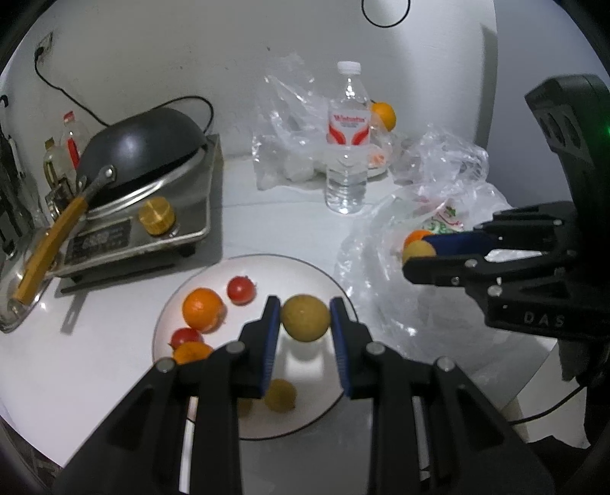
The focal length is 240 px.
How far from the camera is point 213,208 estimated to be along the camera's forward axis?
1.253 feet

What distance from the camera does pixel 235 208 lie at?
379mm

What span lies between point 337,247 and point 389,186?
0.730ft

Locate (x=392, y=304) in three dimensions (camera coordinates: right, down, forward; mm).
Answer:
(85, 57, 210)

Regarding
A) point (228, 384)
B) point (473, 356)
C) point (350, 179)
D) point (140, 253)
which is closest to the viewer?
point (228, 384)

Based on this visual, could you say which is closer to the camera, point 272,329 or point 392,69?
point 272,329

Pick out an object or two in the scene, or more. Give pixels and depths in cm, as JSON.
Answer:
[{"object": "silver cooker", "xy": [160, 224], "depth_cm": 20.8}, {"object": "round yellow-green fruit", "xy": [305, 318], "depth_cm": 10.7}, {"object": "black pan", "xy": [141, 144], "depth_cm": 28.2}, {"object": "small yellow fruit", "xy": [281, 394], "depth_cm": 13.8}, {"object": "white plate", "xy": [305, 266], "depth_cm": 22.9}]

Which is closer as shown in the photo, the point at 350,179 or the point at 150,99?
the point at 350,179

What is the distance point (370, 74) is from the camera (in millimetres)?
521

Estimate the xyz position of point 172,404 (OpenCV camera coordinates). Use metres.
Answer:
(-0.040, 0.048, 0.050)

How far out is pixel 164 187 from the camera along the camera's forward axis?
0.28 metres

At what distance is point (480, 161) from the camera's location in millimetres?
283

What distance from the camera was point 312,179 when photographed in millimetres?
446

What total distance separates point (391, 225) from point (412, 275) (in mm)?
163

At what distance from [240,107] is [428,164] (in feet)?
1.56

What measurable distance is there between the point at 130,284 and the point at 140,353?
0.372 ft

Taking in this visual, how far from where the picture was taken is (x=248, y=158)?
0.58 meters

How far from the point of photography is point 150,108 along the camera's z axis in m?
0.44
